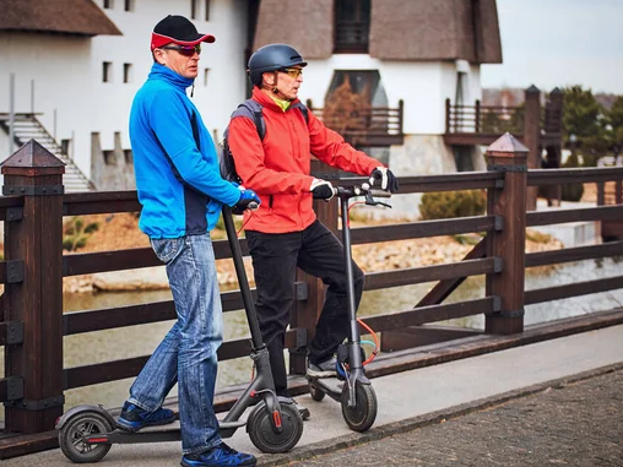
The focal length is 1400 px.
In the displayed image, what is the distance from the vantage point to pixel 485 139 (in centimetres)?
4414

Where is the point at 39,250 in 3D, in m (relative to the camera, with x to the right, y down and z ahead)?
(-1.17, 0.07, 6.02)

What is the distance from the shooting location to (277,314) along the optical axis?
649cm

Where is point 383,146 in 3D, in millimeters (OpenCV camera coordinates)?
(2334, -2833, 45635)

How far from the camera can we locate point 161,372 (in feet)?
19.2

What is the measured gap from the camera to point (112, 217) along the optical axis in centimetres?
3727

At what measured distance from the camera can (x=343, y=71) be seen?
46135mm

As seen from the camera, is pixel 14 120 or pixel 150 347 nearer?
pixel 150 347

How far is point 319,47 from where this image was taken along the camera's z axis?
45.6 meters

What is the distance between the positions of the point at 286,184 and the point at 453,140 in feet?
129

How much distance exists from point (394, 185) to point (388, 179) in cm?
11

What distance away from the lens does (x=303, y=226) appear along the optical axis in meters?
6.52

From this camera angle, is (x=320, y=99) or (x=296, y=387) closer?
(x=296, y=387)

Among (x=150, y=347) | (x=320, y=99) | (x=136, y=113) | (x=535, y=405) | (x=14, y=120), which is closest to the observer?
(x=136, y=113)

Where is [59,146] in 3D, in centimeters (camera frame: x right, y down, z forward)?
(-663, -229, 3686)

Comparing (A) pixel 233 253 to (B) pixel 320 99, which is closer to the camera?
(A) pixel 233 253

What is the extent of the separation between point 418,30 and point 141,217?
40.4 metres

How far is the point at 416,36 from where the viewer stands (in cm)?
4520

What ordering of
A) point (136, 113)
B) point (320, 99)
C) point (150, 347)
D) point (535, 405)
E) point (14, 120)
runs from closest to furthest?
point (136, 113), point (535, 405), point (150, 347), point (14, 120), point (320, 99)

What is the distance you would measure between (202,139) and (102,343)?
15.8 m

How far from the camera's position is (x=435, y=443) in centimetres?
630

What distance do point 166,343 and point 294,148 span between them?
120 centimetres

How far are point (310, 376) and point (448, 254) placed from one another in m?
29.0
